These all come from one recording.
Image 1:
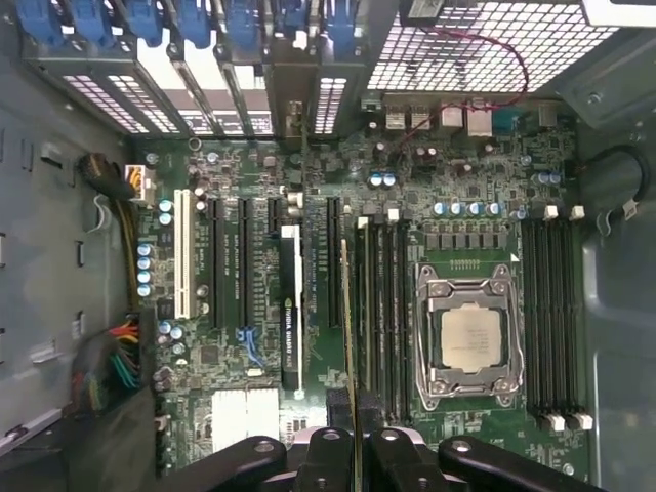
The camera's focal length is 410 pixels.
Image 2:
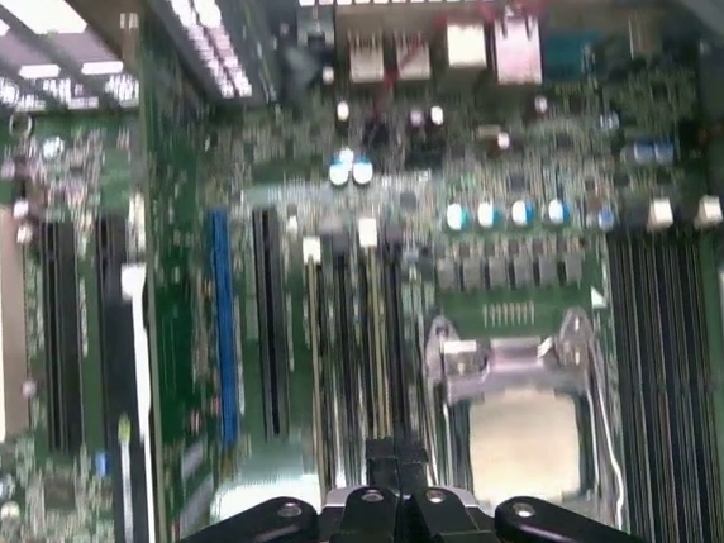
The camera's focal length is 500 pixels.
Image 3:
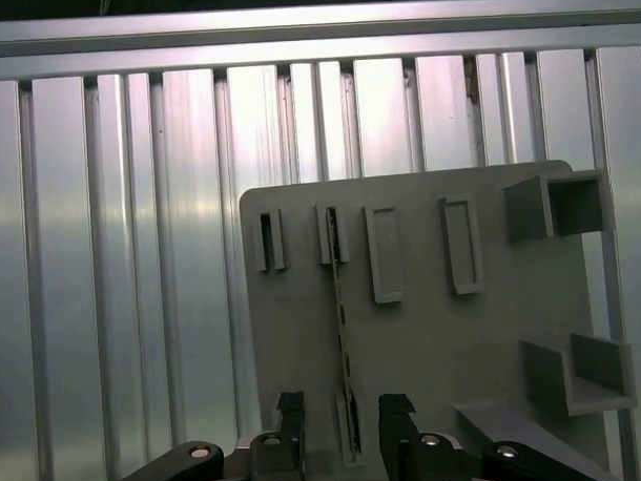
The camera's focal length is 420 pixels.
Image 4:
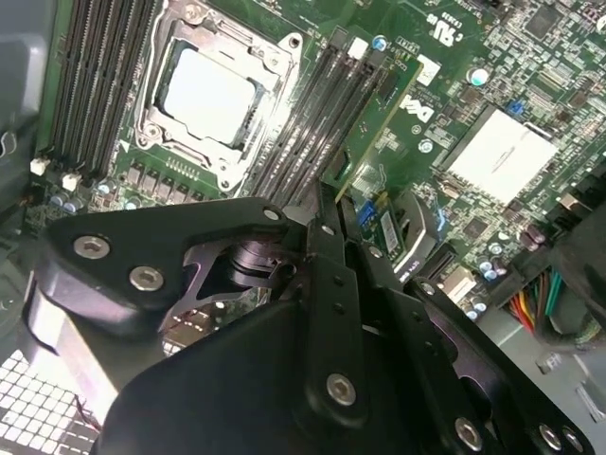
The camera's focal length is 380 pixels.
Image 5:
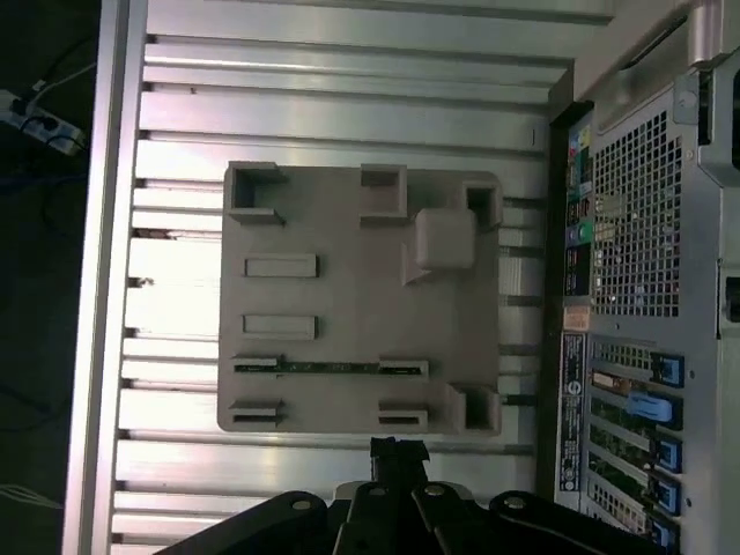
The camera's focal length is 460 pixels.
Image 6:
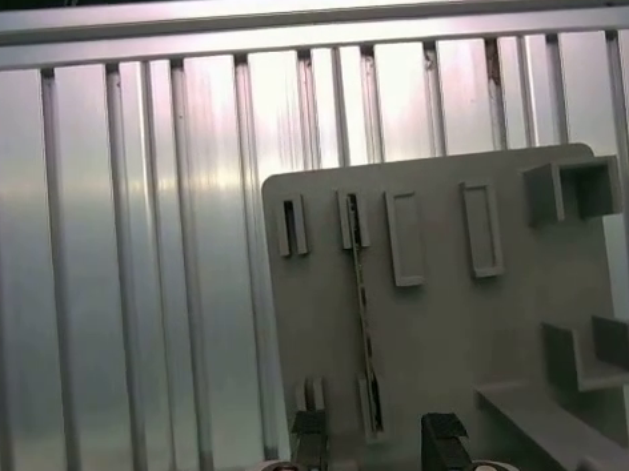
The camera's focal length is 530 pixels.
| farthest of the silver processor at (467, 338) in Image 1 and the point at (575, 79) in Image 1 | The silver processor at (467, 338) in Image 1 |
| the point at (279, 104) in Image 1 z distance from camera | 8.8 in |
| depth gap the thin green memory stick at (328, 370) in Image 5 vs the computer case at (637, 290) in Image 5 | 3.6 in |
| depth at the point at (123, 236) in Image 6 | 13.0 in |
